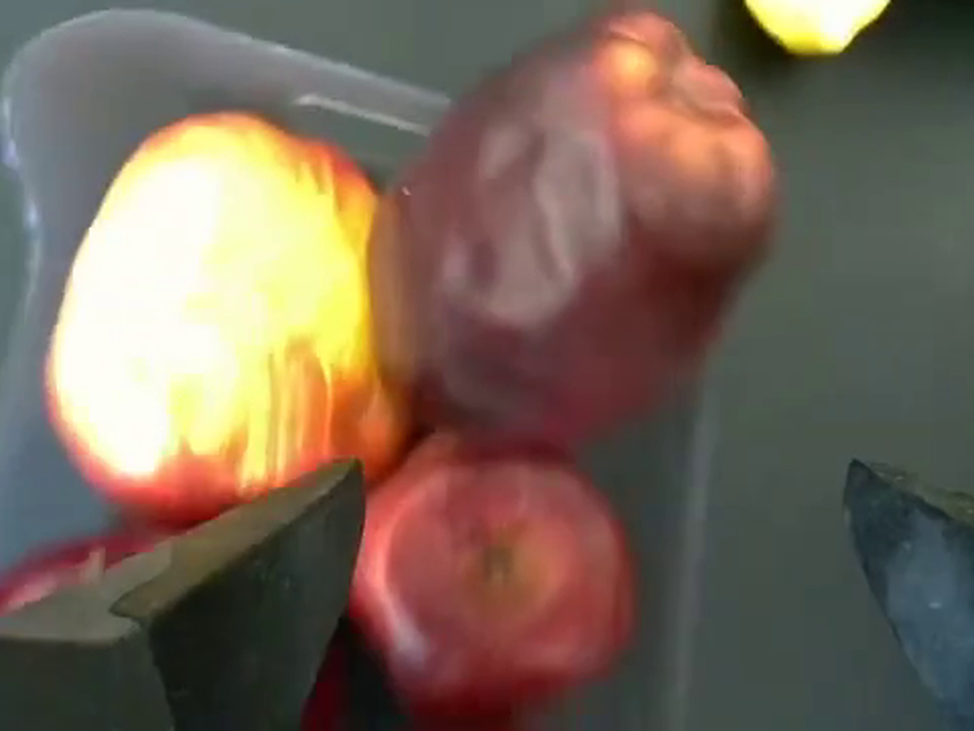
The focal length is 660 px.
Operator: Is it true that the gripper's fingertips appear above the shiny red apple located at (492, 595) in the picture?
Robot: Yes.
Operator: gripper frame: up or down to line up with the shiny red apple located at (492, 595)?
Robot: Down.
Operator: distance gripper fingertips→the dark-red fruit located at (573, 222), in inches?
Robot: Roughly 1.8 inches.
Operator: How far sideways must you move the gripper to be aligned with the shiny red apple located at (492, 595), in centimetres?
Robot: 2.1 centimetres to the left.
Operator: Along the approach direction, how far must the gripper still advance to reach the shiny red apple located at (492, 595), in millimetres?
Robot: Roughly 5 millimetres.
